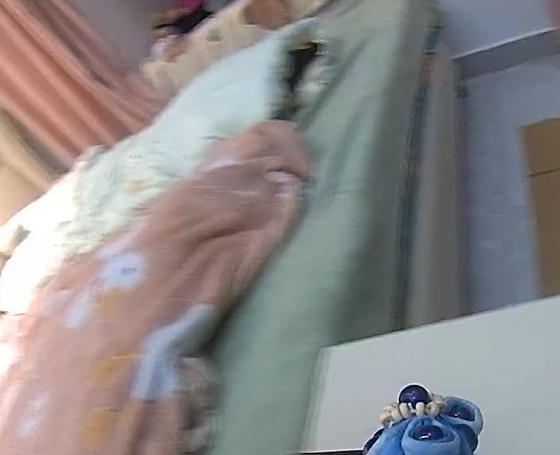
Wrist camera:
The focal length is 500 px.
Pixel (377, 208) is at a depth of 62.6 centimeters.
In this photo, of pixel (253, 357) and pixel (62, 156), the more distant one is pixel (62, 156).
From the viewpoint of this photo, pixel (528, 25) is 147.5 centimeters away.
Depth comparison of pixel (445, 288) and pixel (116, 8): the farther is pixel (116, 8).
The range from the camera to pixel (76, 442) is 43.4 centimeters.
